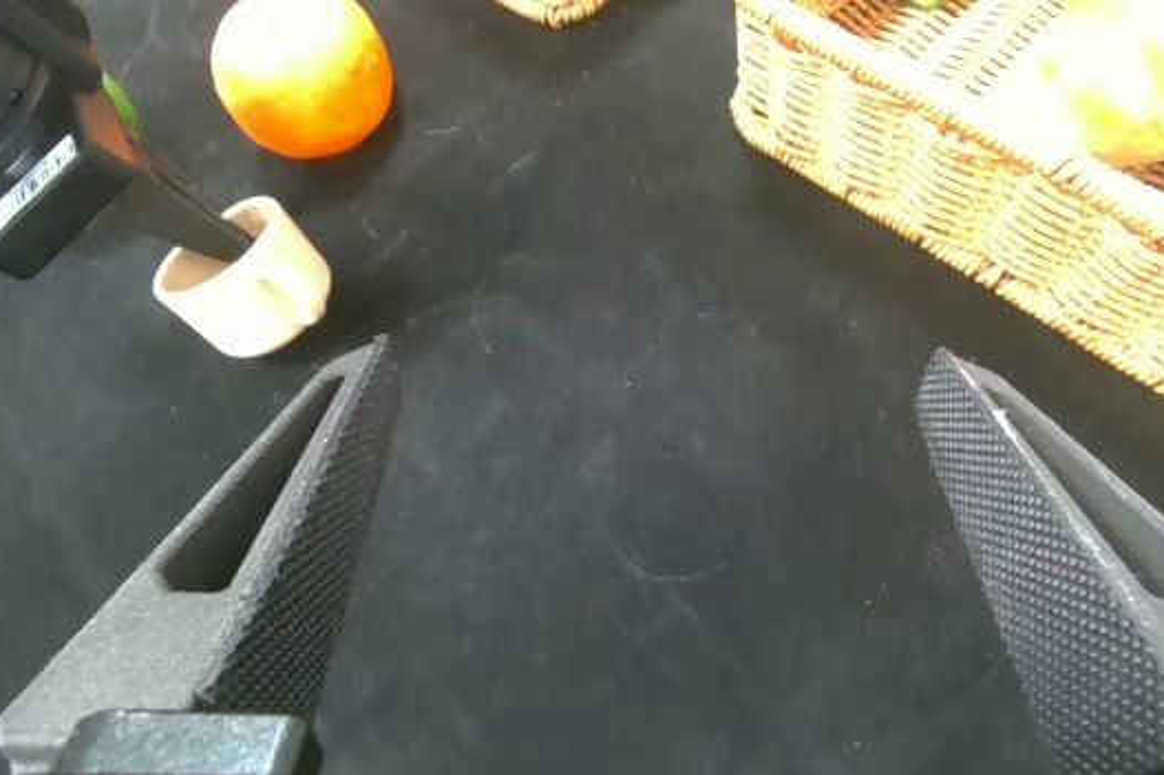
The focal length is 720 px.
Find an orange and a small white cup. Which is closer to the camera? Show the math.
Orange: pixel (303, 73), depth: about 29.1 cm
Small white cup: pixel (252, 299), depth: about 26.4 cm
Comparison: 26.4 < 29.1
Closer to the camera: small white cup
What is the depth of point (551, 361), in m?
0.27
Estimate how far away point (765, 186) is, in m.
0.28
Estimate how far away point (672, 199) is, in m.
0.29
